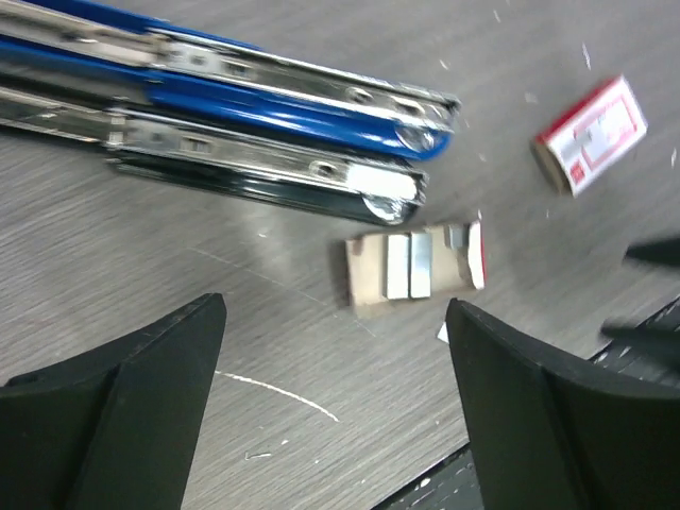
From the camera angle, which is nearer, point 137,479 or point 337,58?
point 137,479

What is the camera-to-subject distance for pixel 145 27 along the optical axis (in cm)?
16.4

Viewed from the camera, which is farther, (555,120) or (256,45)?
(555,120)

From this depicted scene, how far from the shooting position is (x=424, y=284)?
23.1cm

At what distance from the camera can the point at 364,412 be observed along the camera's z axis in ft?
0.781

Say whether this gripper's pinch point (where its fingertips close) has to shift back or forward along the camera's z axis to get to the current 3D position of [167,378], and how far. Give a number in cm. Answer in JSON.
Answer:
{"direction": "back", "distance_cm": 4.8}

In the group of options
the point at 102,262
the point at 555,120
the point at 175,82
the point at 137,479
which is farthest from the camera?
the point at 555,120

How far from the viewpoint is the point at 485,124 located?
24.1 centimetres

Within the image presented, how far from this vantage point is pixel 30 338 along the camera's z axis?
0.185 metres

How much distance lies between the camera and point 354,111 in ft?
0.624

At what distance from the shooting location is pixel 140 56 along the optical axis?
16.6cm

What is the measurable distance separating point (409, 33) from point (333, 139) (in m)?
0.076

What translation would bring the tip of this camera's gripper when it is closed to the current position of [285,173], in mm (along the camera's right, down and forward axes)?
(-22, -53, 34)

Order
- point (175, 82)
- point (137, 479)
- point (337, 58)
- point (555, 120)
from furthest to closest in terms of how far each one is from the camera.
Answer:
1. point (555, 120)
2. point (337, 58)
3. point (175, 82)
4. point (137, 479)

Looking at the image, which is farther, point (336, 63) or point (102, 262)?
point (336, 63)

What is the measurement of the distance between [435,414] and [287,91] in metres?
0.199

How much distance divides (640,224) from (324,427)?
9.86 inches

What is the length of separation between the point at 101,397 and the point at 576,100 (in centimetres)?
29.1

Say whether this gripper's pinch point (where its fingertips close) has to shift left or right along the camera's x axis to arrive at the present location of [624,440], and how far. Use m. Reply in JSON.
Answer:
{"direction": "right", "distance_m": 0.042}

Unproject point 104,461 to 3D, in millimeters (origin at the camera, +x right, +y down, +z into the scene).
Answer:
(-43, 37, 75)

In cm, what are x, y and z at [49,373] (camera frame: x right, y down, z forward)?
(-5.5, 2.2, 7.8)

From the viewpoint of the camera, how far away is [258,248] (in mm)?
211

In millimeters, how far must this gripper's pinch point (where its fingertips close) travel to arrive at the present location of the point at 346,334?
84

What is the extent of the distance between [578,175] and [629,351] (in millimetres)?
138

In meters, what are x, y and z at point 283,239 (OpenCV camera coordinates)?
(-0.029, -0.009, 0.214)

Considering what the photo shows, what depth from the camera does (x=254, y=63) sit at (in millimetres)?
176

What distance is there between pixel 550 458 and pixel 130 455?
0.082 meters
